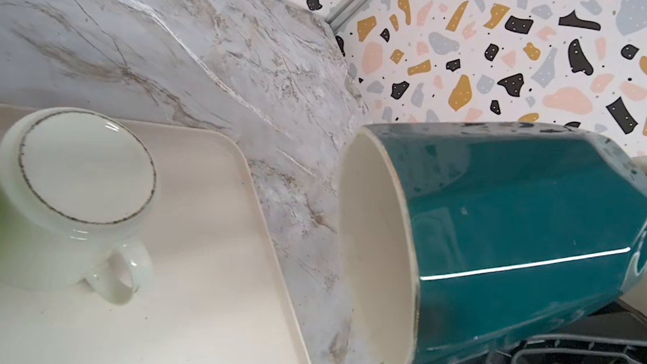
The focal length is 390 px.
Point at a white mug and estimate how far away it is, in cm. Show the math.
Pixel: (75, 167)
Edge pixels: (70, 285), (82, 109)
Apparent size = √((82 - 70)² + (285 - 109)²) = 176 px
Physical size ≈ 10.3 cm
Distance = focal length · physical size / apparent size = 390 · 10.3 / 176 = 22.8 cm
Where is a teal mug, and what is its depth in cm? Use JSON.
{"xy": [500, 222], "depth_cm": 11.1}
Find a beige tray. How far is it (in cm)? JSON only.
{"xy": [48, 348], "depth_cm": 23.7}
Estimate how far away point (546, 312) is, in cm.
11.7
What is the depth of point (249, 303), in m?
0.358
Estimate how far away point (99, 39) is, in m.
0.364
